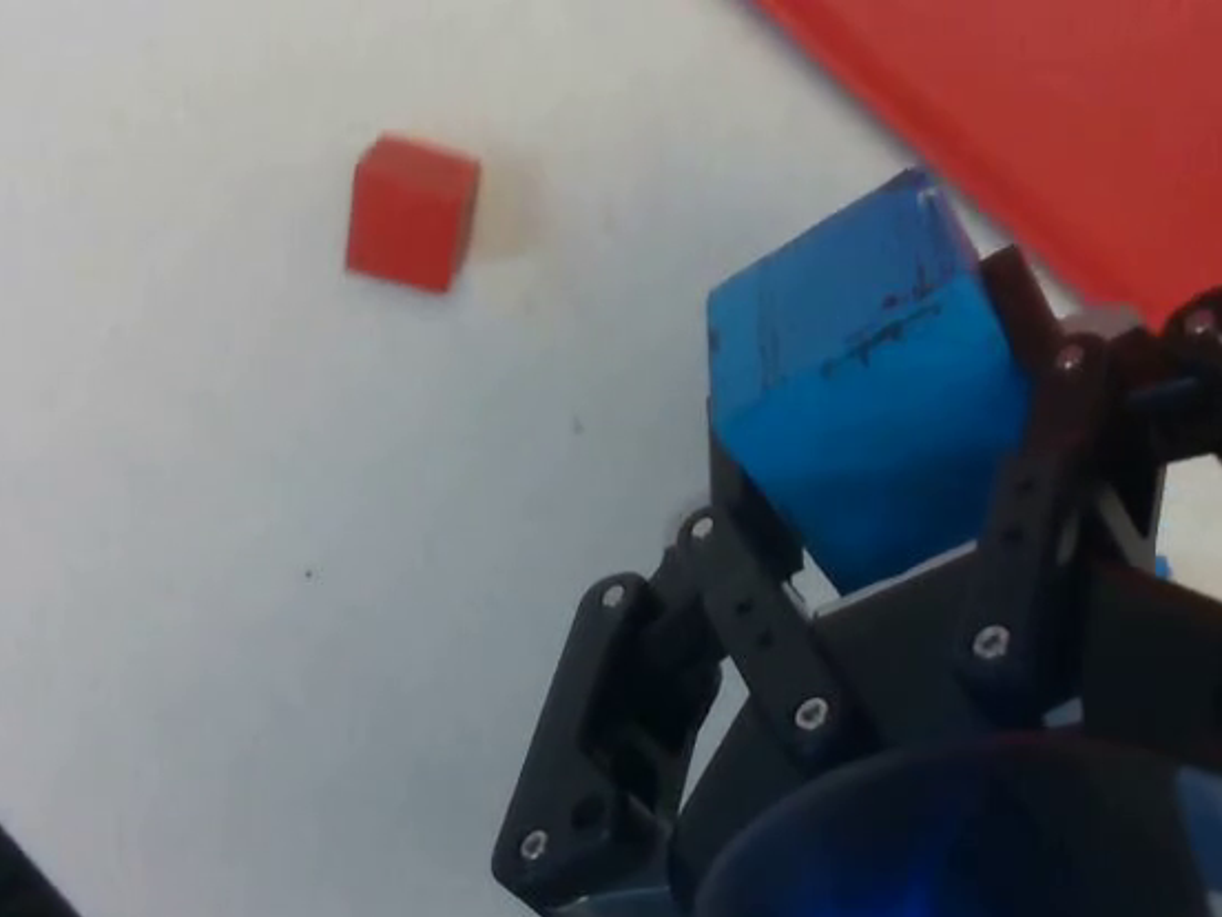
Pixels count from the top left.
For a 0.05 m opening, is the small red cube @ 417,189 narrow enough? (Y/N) Y.
